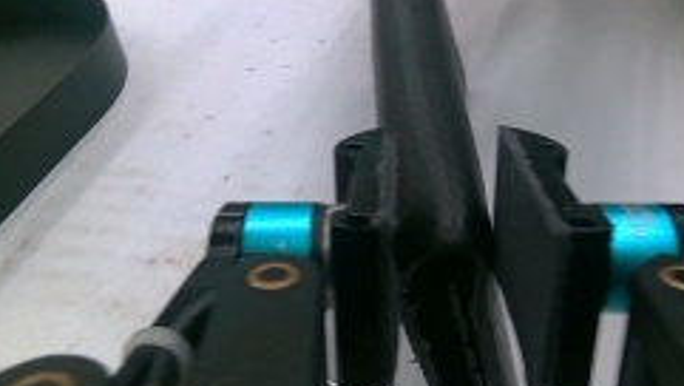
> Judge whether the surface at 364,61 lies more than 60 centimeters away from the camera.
no
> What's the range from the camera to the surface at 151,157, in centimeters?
The surface at 151,157 appears at a camera distance of 27.9 centimeters.
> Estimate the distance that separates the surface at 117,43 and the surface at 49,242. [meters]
From the surface at 117,43 to the surface at 49,242 it is 0.121 meters.
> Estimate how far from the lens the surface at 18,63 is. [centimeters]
Looking through the camera, the surface at 18,63 is about 35.5 centimeters away.
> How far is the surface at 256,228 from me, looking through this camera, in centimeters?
The depth of the surface at 256,228 is 8.9 centimeters.
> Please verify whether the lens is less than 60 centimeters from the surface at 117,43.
yes
